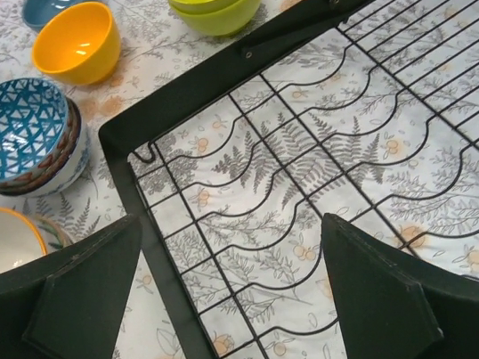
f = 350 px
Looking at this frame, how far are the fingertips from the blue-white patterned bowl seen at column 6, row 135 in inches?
approximately 13.2 inches
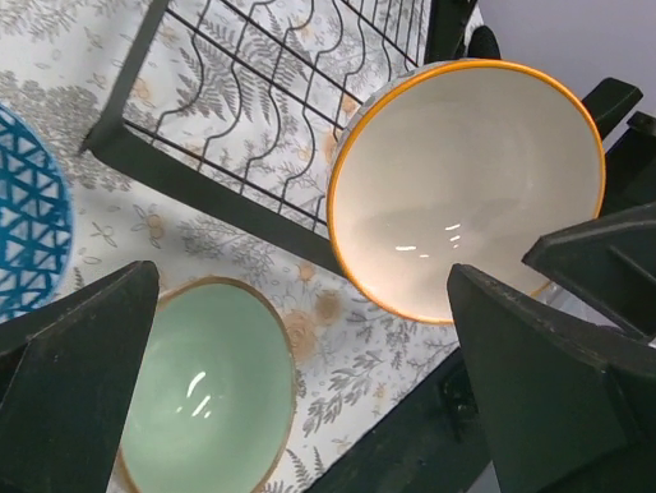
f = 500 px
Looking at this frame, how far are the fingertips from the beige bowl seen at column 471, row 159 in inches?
approximately 4.2 inches
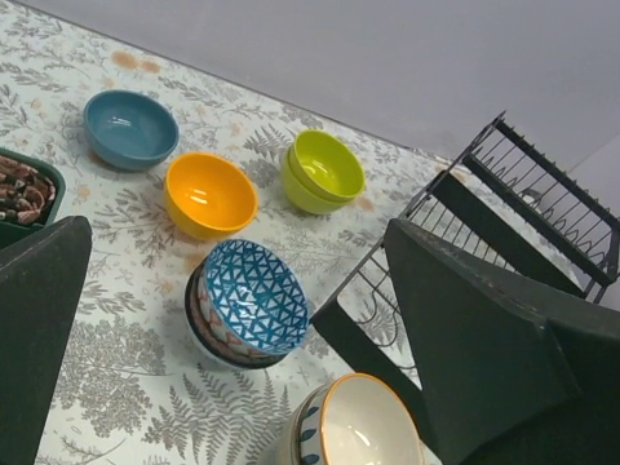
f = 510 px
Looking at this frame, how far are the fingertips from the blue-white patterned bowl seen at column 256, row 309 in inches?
approximately 15.1 inches
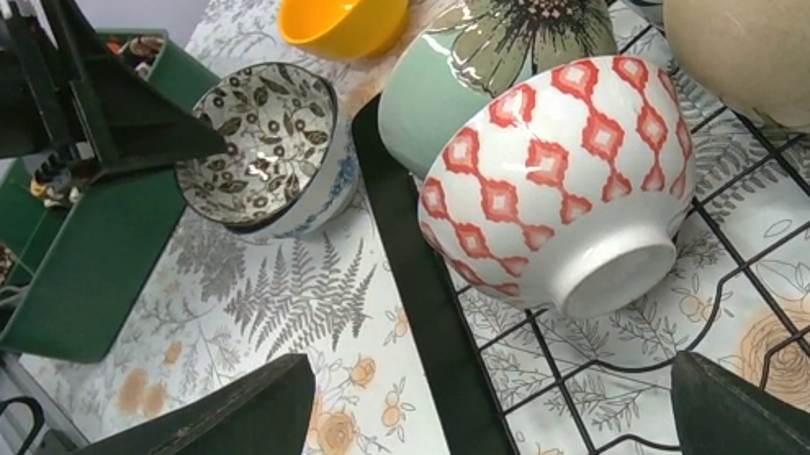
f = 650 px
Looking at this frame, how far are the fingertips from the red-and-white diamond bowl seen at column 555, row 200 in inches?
approximately 3.3 inches
